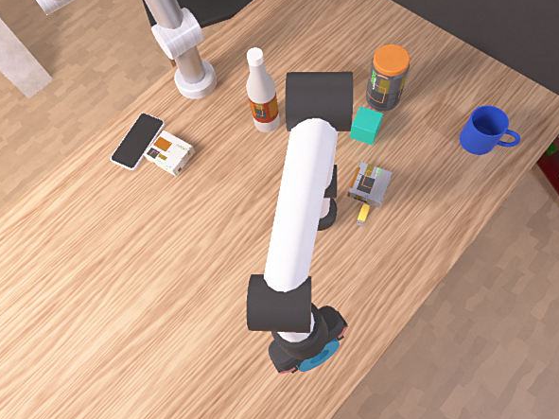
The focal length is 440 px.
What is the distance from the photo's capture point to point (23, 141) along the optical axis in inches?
79.33

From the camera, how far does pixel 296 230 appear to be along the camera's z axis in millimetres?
436

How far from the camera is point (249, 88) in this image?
0.889 metres

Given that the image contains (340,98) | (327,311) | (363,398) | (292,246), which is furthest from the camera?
(363,398)

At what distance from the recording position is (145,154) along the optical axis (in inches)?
38.97

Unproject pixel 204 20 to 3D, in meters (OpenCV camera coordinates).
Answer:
(-0.276, -0.697, 1.594)

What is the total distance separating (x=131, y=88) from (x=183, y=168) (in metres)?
1.281

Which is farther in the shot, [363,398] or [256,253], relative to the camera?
[363,398]

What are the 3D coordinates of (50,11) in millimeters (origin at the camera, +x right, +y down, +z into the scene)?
(-558, -482, 1055)

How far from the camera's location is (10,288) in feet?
3.042

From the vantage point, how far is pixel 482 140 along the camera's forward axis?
904 mm

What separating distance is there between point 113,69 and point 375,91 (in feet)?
5.305

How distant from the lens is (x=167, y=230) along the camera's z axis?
3.111ft

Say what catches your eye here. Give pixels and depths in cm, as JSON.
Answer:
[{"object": "jar", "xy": [387, 77], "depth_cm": 90.2}, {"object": "block", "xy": [366, 125], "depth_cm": 94.4}, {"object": "bottle", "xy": [262, 93], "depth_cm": 88.5}, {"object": "phone", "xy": [137, 141], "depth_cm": 102.8}]

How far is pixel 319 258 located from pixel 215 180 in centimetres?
29.4

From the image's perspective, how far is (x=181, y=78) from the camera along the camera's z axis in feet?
3.457

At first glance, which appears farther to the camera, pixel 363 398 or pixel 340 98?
pixel 363 398

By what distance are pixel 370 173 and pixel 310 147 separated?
1.747ft
